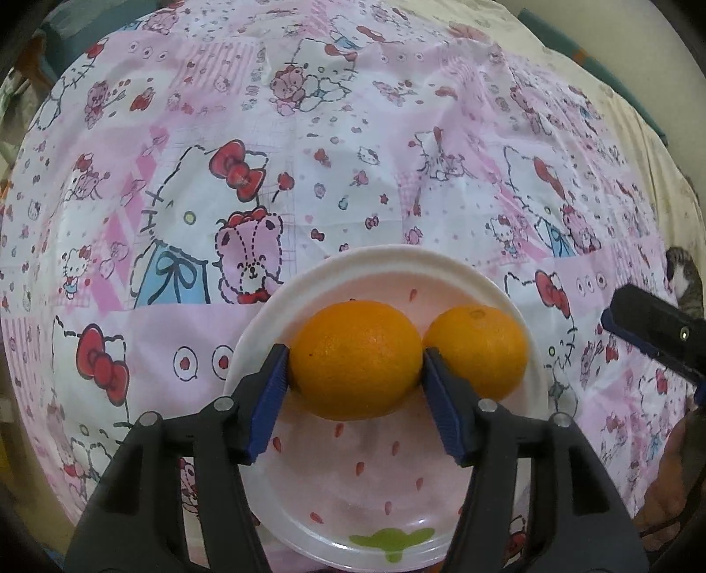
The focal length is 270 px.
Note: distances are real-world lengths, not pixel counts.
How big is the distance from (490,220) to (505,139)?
145 millimetres

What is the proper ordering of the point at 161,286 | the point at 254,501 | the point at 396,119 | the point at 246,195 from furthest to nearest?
the point at 396,119 > the point at 246,195 > the point at 161,286 > the point at 254,501

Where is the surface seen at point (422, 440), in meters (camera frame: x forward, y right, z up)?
(0.144, 0.042, -0.097)

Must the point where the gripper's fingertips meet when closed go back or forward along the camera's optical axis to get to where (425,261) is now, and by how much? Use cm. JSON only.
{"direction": "forward", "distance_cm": 3.3}

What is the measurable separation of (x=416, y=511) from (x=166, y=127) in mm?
351

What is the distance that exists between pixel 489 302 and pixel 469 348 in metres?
0.058

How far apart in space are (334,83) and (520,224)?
226 millimetres

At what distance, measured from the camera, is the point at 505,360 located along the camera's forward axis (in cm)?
11.9

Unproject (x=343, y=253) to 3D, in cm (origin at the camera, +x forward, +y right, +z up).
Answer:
(14.8, -0.6, 1.6)

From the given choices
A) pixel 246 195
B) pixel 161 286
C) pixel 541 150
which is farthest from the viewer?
pixel 541 150

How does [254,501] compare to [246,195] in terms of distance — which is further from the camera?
[246,195]

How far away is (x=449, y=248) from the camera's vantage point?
18.8 cm

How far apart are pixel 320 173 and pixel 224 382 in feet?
0.470

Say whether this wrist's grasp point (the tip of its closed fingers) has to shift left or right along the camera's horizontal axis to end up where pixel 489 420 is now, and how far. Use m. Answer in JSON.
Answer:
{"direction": "right", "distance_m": 0.040}

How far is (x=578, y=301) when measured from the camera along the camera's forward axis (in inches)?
7.45

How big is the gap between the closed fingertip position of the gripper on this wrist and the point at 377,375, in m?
0.035

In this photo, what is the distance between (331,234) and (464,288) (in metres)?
0.093

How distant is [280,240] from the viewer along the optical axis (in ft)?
0.519

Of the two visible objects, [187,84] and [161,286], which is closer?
[161,286]

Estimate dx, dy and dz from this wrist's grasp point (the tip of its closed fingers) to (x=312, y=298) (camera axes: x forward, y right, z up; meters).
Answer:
(0.012, -0.022, 0.027)

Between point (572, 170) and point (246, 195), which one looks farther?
point (572, 170)

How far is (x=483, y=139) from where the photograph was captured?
24.6 centimetres

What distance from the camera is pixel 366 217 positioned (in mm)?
173

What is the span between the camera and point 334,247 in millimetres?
166

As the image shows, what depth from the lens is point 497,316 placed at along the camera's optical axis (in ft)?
0.443

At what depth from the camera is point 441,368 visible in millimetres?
98

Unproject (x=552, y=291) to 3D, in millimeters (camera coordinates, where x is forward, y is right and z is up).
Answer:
(181, 163, -7)
